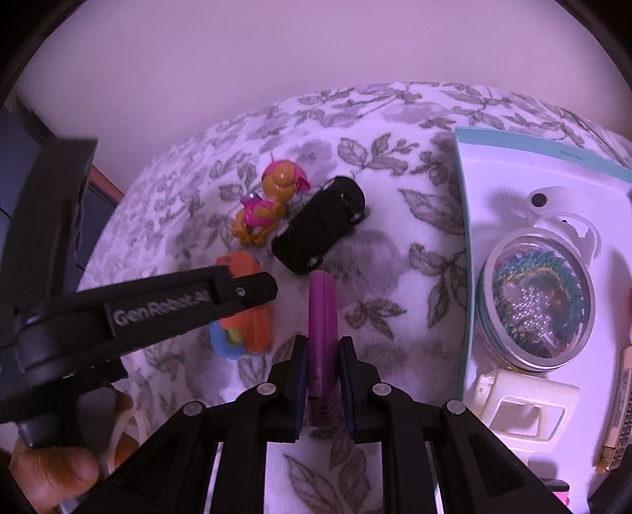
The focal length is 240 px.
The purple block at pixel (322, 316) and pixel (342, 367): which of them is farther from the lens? The more distant is the purple block at pixel (322, 316).
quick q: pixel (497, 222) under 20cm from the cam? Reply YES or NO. YES
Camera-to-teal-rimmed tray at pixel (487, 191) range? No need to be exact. That's 14cm.
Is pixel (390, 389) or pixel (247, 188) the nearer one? That's pixel (390, 389).
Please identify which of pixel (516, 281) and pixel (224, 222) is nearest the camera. It looks like pixel (516, 281) is nearer.
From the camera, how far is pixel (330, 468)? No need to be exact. The depth is 11cm.
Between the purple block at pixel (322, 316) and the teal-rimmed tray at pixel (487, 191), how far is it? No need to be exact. Best guess: 14cm.
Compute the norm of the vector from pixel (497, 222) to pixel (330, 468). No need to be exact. My estimate is 18cm.
